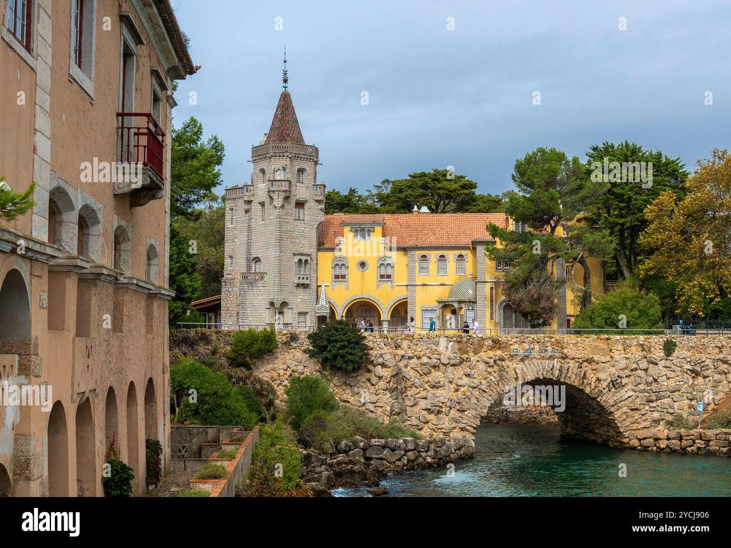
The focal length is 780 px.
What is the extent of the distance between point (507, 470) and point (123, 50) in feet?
74.5

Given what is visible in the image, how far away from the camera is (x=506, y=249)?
1918 inches

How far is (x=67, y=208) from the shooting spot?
12.7 m

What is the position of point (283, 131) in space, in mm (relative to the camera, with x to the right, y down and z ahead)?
(-5741, -9963, 54438)

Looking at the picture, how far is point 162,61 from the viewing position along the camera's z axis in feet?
66.3

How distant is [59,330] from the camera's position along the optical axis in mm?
11844

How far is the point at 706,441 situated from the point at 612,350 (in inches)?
226

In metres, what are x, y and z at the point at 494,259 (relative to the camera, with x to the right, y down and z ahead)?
(8.28, -0.92, 50.19)

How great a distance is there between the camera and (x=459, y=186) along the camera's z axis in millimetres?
70375

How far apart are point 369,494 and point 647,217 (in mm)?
26356

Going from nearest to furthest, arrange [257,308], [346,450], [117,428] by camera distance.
[117,428] → [346,450] → [257,308]

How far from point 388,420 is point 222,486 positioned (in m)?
20.6

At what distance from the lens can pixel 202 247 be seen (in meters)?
67.1

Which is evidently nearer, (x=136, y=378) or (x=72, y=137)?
(x=72, y=137)

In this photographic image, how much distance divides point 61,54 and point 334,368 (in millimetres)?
25588

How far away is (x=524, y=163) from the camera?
48.9 meters

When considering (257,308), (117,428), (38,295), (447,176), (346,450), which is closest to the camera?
(38,295)

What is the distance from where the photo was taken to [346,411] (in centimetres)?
3388

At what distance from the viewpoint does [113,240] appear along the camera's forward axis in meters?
15.5

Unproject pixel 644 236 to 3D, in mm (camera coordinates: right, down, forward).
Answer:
(16338, -2212, 45594)

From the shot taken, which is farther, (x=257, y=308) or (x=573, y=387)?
(x=257, y=308)

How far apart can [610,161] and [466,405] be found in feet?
75.5

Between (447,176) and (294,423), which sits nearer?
(294,423)
